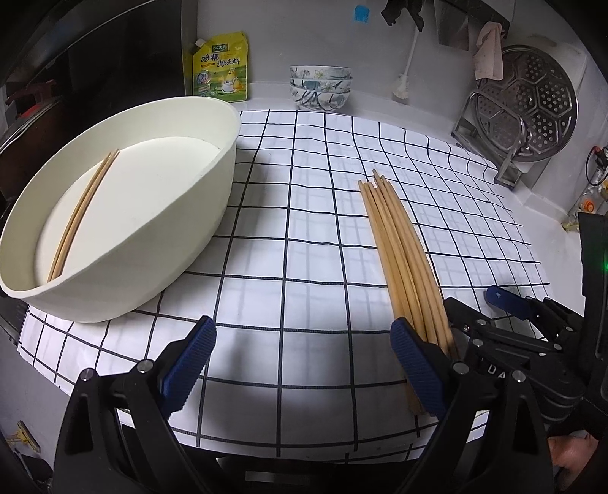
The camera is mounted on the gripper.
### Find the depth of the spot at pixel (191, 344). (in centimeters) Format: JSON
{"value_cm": 8.4}

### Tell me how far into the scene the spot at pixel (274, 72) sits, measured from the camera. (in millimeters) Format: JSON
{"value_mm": 402}

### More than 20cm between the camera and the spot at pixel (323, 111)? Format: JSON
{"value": true}

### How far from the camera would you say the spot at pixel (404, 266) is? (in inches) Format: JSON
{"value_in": 7.5}

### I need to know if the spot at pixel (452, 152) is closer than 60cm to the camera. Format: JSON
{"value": true}

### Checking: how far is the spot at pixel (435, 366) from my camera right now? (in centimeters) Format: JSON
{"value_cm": 7.0}

